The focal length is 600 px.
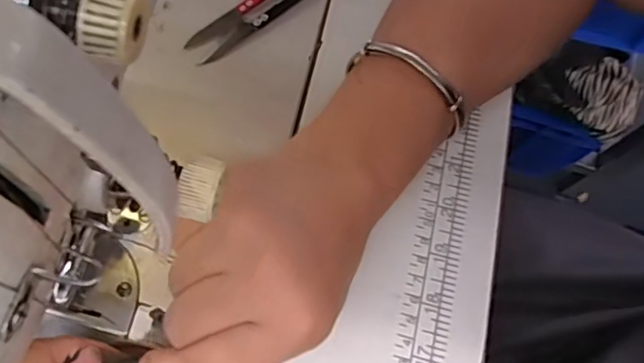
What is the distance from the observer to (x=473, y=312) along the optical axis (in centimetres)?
30.7

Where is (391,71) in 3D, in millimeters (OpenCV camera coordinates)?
(31, -51, 282)

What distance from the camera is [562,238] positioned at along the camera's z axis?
493 millimetres

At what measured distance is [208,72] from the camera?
0.332 metres

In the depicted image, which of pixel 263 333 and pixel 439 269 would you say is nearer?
pixel 263 333

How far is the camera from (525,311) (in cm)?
48.2

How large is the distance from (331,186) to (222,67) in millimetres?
116

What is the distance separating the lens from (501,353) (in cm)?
47.5

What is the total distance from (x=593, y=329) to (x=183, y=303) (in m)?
0.346

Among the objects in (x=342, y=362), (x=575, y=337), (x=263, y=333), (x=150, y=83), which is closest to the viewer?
(x=263, y=333)

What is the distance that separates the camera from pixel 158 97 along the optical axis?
32.7 cm

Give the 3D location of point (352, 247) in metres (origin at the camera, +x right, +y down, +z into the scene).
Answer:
(0.012, 0.027, 0.257)

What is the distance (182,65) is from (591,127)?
600mm

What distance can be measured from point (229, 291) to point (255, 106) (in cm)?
13.5

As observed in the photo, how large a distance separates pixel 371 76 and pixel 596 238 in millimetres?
305

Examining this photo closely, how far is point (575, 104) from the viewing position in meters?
0.749

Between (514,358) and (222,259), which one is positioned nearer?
(222,259)

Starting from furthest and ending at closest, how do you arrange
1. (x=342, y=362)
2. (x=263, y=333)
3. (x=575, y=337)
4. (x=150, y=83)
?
(x=575, y=337), (x=150, y=83), (x=342, y=362), (x=263, y=333)

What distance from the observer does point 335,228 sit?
9.73 inches

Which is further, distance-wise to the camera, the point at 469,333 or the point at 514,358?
the point at 514,358

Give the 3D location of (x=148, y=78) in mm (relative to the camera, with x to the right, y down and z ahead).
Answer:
(-100, -59, 329)

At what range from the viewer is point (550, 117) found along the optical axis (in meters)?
0.789

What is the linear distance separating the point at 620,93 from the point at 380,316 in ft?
1.857
